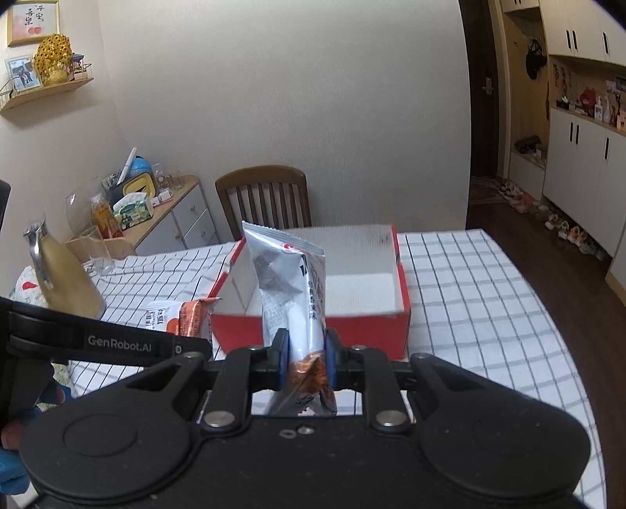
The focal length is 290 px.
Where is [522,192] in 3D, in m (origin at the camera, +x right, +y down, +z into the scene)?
(2.042, -0.710, 2.139)

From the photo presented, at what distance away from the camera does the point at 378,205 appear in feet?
4.293

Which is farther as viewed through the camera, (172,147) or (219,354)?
(172,147)

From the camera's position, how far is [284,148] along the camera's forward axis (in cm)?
118.1

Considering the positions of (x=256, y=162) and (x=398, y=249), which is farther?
(x=256, y=162)

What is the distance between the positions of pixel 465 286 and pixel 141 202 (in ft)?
3.425

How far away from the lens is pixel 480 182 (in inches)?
99.50

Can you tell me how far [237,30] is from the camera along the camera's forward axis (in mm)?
870

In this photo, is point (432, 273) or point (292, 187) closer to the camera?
point (432, 273)

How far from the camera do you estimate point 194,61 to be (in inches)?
37.26

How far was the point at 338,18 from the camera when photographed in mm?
825

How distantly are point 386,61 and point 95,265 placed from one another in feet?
4.219

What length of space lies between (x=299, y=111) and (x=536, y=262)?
1.763 m

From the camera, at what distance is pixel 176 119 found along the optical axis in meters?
1.103

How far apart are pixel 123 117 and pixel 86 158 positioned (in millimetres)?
334

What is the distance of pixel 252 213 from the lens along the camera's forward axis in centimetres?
135.6

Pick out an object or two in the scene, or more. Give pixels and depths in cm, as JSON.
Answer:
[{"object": "tall silver crinkled snack bag", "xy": [291, 290], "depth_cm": 14.8}]

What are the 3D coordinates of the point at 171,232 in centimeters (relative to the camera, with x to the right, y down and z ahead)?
(-52.0, -13.2, 103.2)
